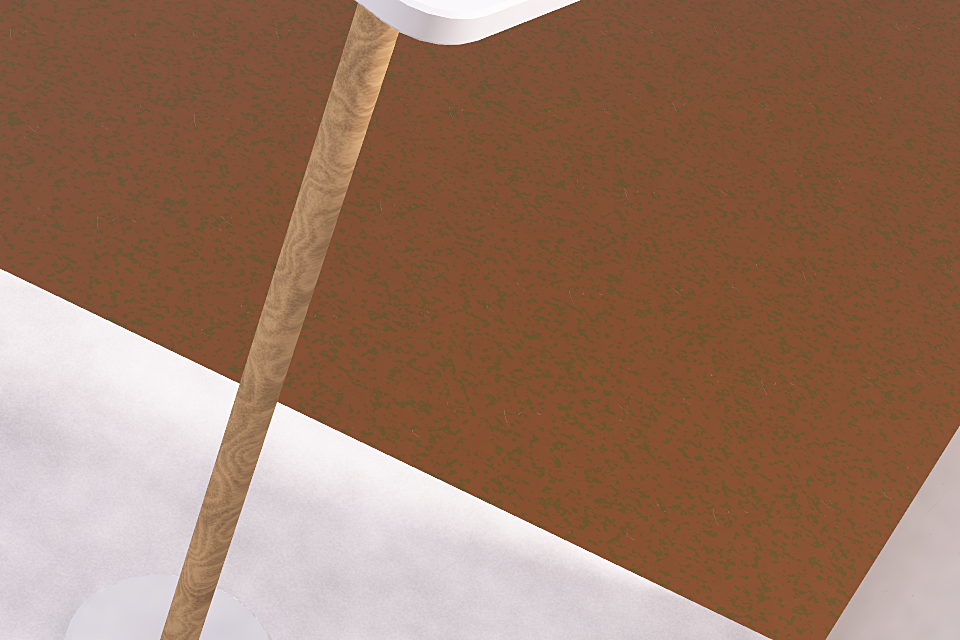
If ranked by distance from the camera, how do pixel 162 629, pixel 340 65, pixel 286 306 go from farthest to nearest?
1. pixel 162 629
2. pixel 286 306
3. pixel 340 65

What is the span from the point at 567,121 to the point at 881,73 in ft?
1.820

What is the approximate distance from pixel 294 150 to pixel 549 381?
1.327 feet

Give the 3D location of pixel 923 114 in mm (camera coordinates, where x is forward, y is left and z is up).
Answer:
(2727, -591, 274)

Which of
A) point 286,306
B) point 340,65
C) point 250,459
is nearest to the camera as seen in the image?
point 340,65

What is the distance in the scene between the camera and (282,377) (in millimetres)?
537

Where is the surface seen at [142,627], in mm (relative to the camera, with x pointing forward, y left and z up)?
(617, 102, -93)

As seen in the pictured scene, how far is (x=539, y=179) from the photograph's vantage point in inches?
92.29

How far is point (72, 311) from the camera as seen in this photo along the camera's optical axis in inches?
28.46

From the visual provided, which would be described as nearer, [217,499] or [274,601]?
[217,499]

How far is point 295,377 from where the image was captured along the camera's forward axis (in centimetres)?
197.1

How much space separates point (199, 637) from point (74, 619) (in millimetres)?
39

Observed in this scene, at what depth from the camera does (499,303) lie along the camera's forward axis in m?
2.151

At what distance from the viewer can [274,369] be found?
53.3cm

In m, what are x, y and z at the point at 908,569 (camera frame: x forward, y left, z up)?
(0.619, -0.130, -0.075)

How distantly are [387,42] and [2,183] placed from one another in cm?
165.3

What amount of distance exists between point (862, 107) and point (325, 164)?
2.279 m

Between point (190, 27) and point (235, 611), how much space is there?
70.88 inches

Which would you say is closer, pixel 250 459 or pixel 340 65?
pixel 340 65

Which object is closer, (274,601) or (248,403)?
(248,403)

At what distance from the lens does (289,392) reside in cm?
195.3

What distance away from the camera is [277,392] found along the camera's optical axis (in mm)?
540

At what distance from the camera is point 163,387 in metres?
0.708
